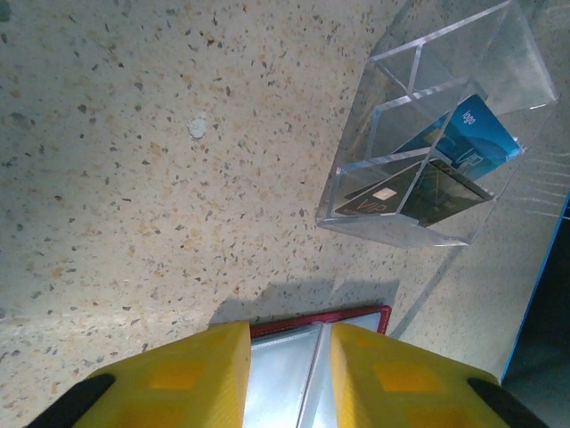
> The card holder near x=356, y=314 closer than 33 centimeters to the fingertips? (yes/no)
Yes
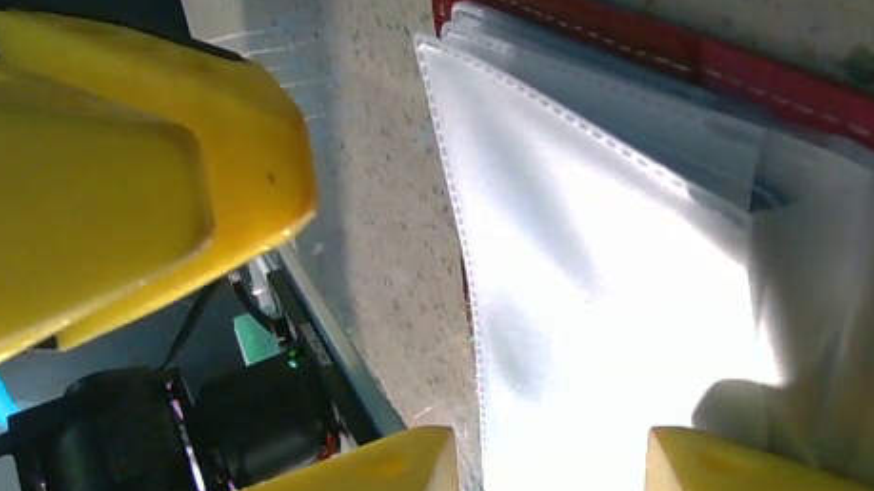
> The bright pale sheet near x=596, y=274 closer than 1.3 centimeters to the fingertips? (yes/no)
No
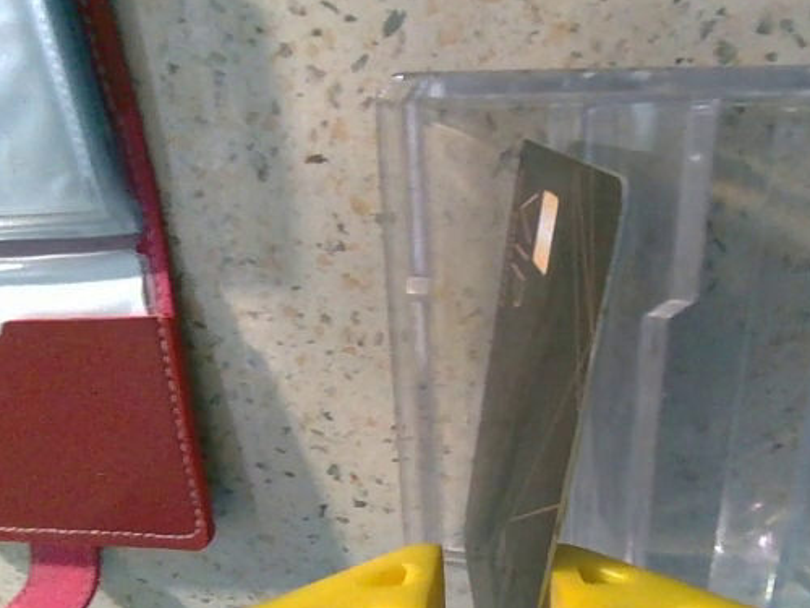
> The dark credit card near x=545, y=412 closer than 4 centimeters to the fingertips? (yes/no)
Yes
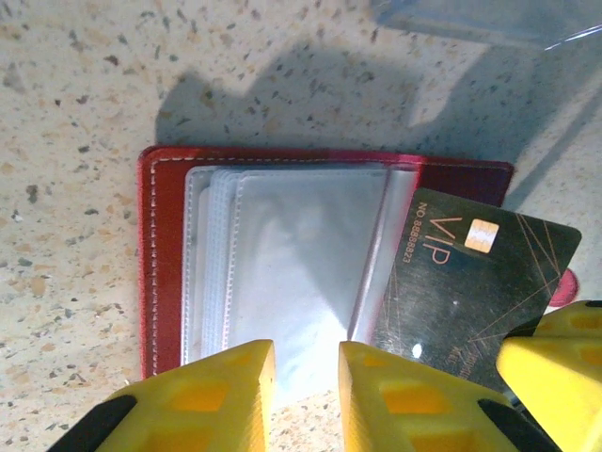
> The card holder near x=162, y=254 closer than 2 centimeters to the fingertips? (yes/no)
No
